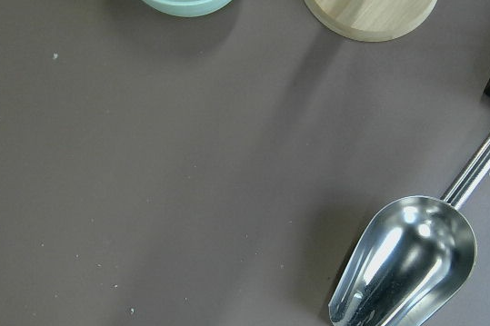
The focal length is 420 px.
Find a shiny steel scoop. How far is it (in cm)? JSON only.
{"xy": [405, 271], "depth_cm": 38.4}
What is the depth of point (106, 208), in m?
0.393
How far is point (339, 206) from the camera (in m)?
0.405
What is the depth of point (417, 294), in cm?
37.7
